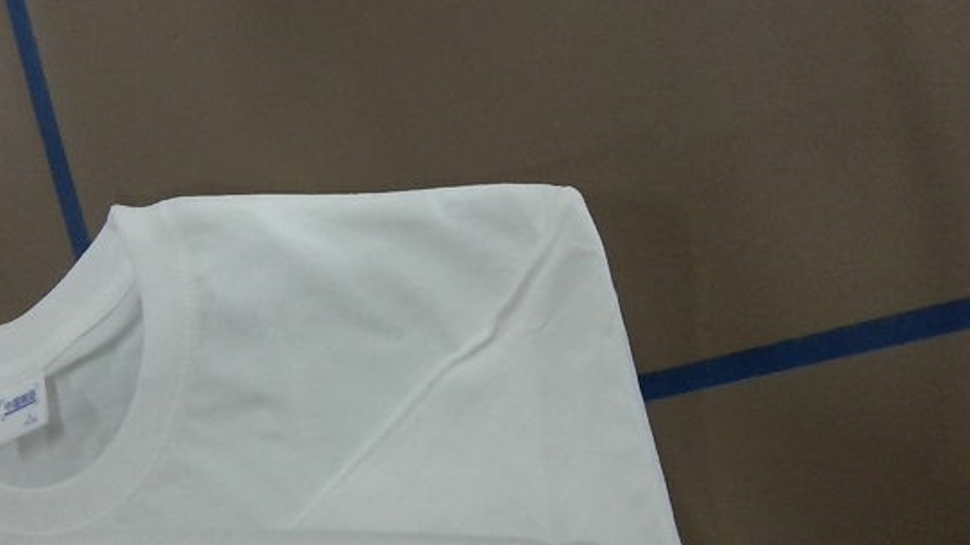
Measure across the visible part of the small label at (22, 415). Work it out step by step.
Physical size ≈ 2.2 cm
Edge pixels: (12, 387), (28, 432)
Size in the image = √((28 - 12)² + (432 - 387)²) = 48 px
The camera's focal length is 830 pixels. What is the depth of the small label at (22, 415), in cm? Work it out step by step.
Depth = focal length × physical size / size in the image = 830 × 2.2 / 48 = 38.0 cm
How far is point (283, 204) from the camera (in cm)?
33.5
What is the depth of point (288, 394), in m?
0.334
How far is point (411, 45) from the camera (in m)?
0.321
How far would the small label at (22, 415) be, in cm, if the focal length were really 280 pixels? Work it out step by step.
Depth = focal length × physical size / size in the image = 280 × 2.2 / 48 = 12.8 cm
